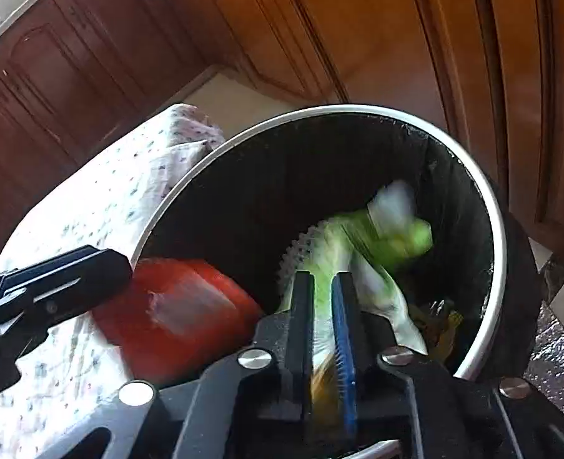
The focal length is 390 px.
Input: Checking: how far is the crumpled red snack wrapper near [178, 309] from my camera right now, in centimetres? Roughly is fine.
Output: 15 centimeters
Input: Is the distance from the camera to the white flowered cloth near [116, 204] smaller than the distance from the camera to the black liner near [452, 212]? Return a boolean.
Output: false
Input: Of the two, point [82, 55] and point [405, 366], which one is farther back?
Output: point [82, 55]
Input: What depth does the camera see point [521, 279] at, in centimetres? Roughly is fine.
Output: 13 centimeters
